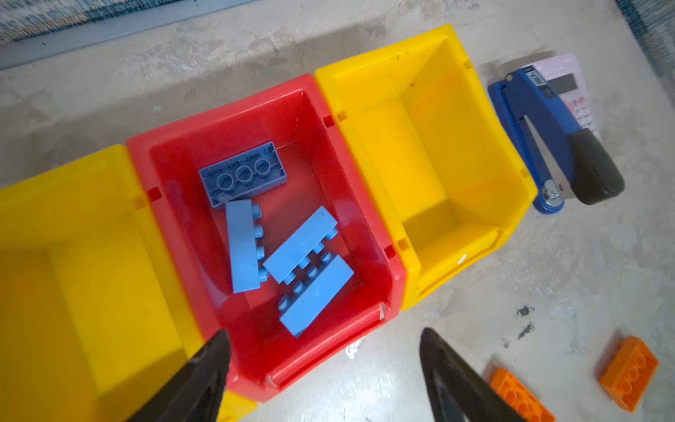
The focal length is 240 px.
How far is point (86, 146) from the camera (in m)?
0.202
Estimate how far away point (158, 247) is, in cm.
13.0
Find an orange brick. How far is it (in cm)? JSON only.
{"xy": [505, 384], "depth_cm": 22.4}
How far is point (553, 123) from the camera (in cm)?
23.2
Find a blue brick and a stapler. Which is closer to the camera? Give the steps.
Blue brick: at (251, 172), depth ~ 19.5 cm
Stapler: at (573, 169), depth ~ 22.8 cm
Depths: 19.5 < 22.8
Closer: blue brick
